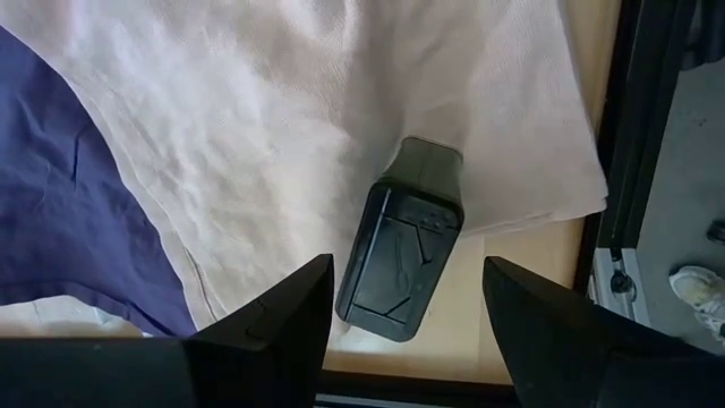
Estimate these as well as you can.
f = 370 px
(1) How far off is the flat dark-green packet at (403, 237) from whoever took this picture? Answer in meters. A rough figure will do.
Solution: 0.12 m
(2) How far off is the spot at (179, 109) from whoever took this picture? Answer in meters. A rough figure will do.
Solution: 0.18 m
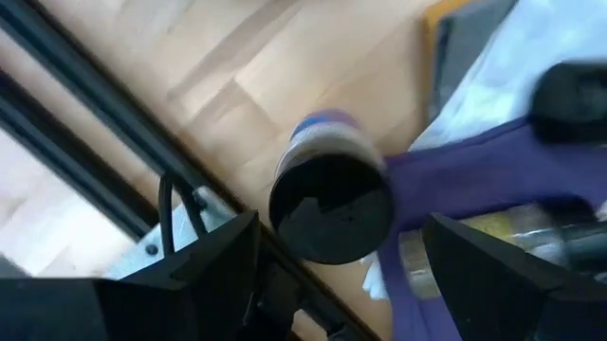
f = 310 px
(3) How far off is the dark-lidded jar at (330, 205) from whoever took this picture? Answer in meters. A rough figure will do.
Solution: 0.11 m
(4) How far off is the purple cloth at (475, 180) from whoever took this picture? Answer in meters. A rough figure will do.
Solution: 0.19 m
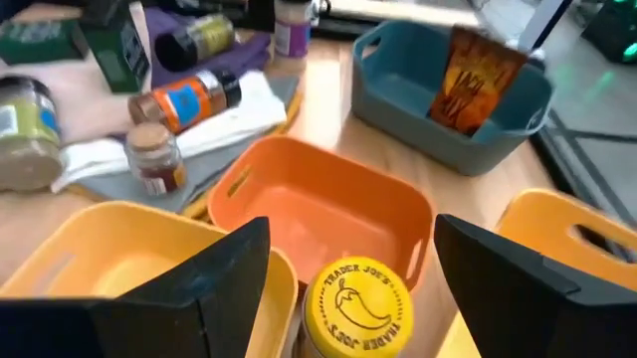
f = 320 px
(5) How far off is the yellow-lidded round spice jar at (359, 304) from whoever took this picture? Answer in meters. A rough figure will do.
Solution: 0.15 m
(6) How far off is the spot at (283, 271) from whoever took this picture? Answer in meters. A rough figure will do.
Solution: 0.21 m
